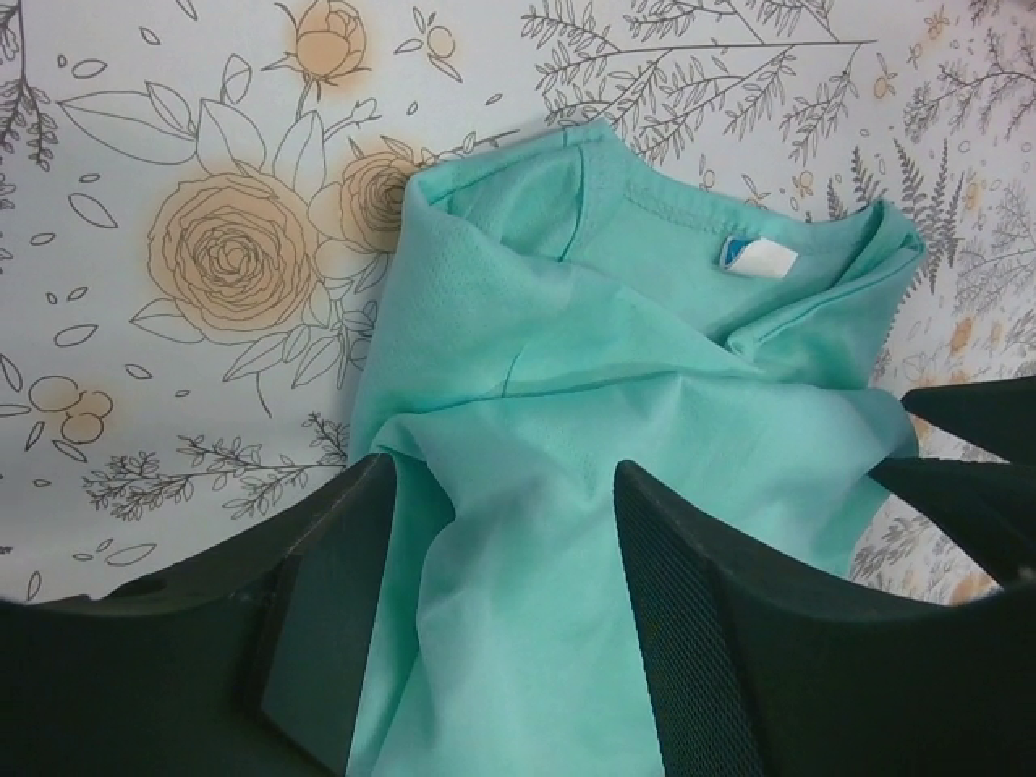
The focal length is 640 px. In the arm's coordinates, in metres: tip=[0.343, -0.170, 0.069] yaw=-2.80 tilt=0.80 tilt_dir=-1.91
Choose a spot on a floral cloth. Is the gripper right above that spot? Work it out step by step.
Floral cloth: at (211, 161)
Where the gripper would land: (452, 441)
Gap right in the image ≈ -0.047 m
Gap up in the image ≈ 0.070 m
Image right, in the arm's axes = (cos(yaw), sin(yaw)) = (cos(-2.80), sin(-2.80)) = (-0.942, -0.335)
Image up, in the arm's axes = (-sin(yaw), cos(yaw)) = (0.335, -0.942)
Move = gap right × image right + gap up × image up = -0.047 × (-0.942, -0.335) + 0.070 × (0.335, -0.942) = (0.068, -0.050) m
Target = tip + move = (0.343, -0.170) + (0.068, -0.050) = (0.411, -0.220) m
Distance to move = √(0.068² + (-0.050)²) = 0.084 m
Lined up (within 0.02 m)? 0.084 ≥ 0.02, so no
